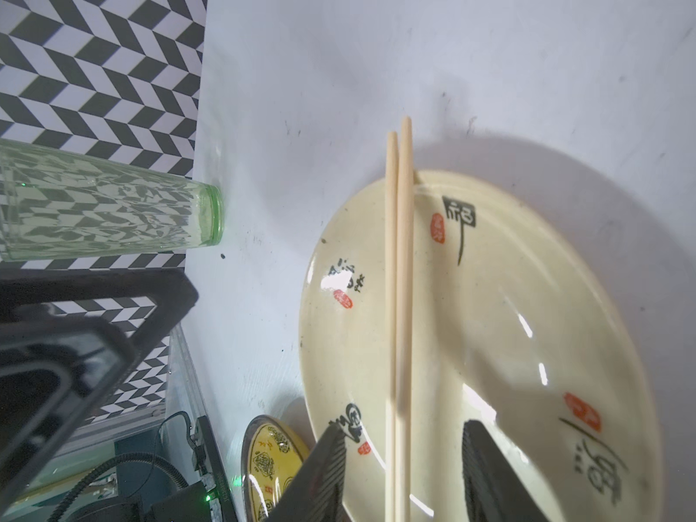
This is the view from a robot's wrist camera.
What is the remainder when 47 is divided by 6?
The remainder is 5.
Estimate the depth separation of point <350, 493> relative to point <571, 480>. Answer in m.
Around 0.06 m, I think.
Verify: point <261, 159> has smaller depth from the camera than point <546, 365>. Reply YES or NO.
NO
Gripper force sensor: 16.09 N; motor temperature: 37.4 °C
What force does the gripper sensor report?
The gripper force sensor reports 16.09 N.
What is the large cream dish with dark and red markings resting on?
It is resting on a white tabletop.
As seen in the photo, which lies farther from the camera: the plate at <510, 293> or point <95, 235>?
It's point <95, 235>.
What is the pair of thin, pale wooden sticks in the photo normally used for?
Picking up food
Along the viewing direction, how far away is point <273, 194>, in m?
Its depth is about 0.23 m.
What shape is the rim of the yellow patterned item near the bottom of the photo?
Round
